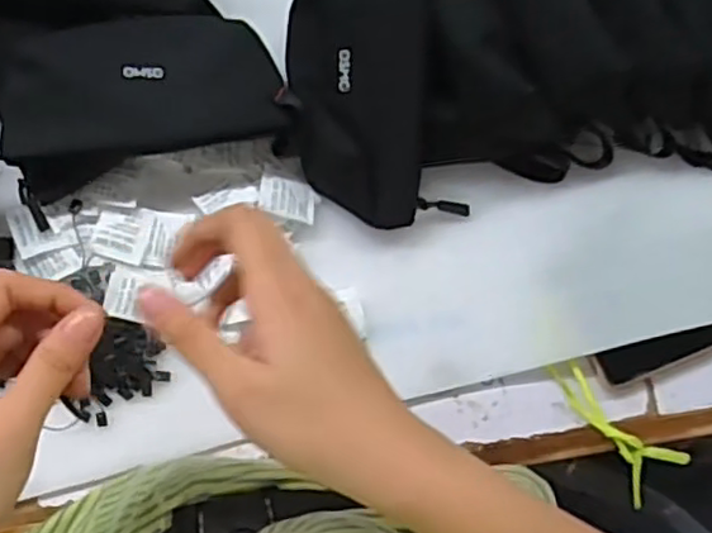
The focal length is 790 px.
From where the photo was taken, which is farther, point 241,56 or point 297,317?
point 241,56

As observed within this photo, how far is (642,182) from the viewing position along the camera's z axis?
576 millimetres

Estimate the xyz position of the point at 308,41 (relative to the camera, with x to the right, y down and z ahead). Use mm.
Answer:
(-33, -151, 533)

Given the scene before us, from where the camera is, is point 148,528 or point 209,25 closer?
point 148,528

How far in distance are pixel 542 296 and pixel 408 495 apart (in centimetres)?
28.6

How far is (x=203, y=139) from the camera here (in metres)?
0.541

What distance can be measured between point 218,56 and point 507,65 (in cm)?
18.7

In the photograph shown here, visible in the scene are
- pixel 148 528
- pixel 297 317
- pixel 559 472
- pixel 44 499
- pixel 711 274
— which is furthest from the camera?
pixel 559 472

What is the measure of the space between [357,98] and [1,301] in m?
0.299

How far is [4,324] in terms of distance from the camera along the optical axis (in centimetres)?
30.8

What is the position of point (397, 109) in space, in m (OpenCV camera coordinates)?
(0.025, -0.103, 0.527)

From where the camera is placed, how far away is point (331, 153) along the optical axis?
1.786ft

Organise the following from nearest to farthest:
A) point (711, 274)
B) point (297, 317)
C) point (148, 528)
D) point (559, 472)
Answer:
1. point (297, 317)
2. point (148, 528)
3. point (711, 274)
4. point (559, 472)

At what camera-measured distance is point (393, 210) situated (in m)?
0.544

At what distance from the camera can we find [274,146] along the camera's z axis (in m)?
0.564

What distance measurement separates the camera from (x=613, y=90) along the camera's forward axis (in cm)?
52.2

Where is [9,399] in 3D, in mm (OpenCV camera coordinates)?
(-131, 50, 282)

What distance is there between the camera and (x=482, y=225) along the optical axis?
57.9 centimetres

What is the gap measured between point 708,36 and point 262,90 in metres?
0.277

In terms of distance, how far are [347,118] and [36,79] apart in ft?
0.679

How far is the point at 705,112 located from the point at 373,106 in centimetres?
22.4

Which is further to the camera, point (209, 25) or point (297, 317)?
point (209, 25)

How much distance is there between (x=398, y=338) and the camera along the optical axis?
558 mm
